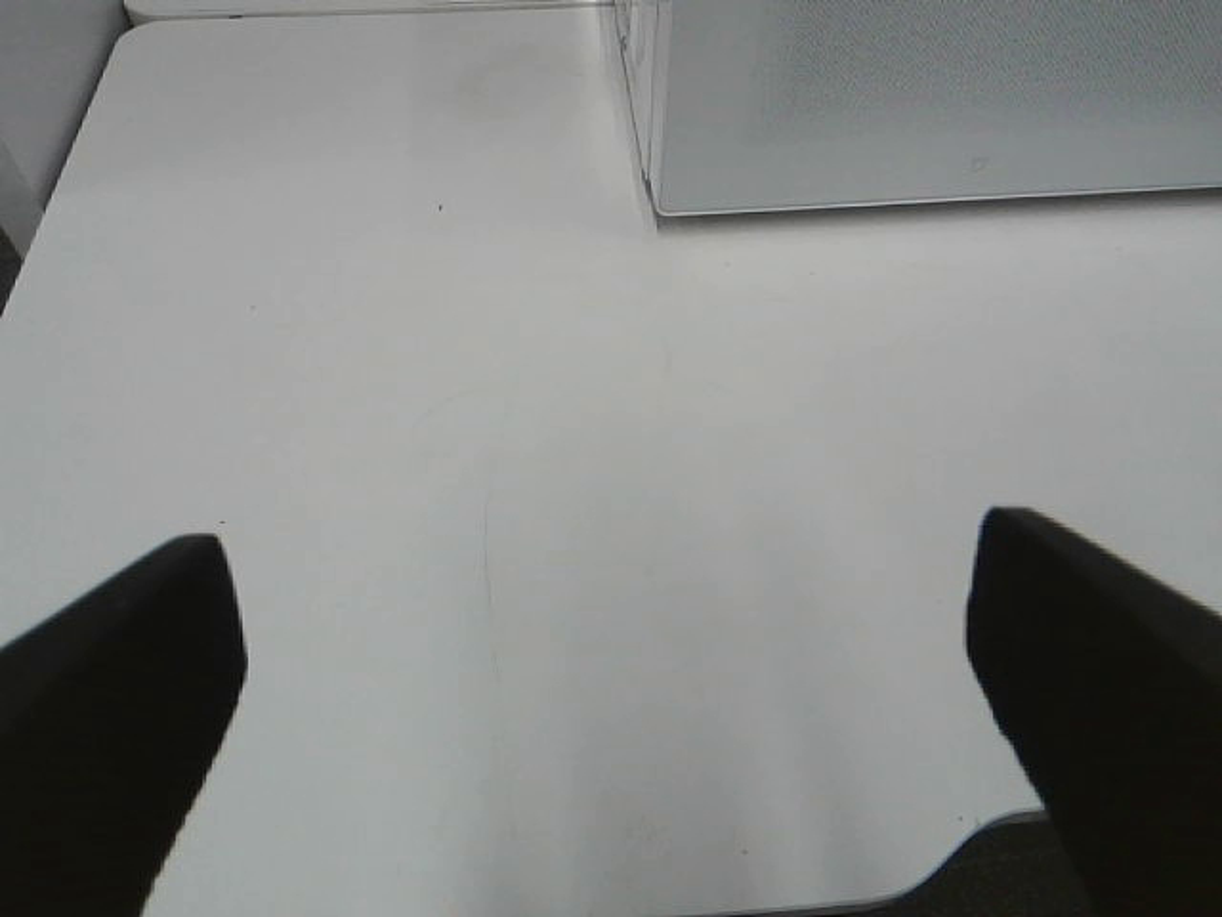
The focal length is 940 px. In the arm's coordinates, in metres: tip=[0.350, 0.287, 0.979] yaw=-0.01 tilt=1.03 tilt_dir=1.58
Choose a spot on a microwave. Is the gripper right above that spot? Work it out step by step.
Microwave: pixel (919, 96)
Where the gripper would land: below the picture
Error right in the picture ≈ 0.152 m
Error up in the picture ≈ 0.364 m
Picture right, in the arm's axes = (cos(yaw), sin(yaw)) = (cos(-0.01), sin(-0.01)) = (1.000, -0.010)
Picture up, in the arm's axes = (-sin(yaw), cos(yaw)) = (0.010, 1.000)
Move = error right × picture right + error up × picture up = 0.152 × (1.000, -0.010) + 0.364 × (0.010, 1.000) = (0.156, 0.362) m
Goal = tip + move = (0.350, 0.287) + (0.156, 0.362) = (0.506, 0.649) m
Distance to move = √(0.156² + 0.362²) = 0.394 m
Lined up (within 0.02 m)? 0.394 ≥ 0.02, so no
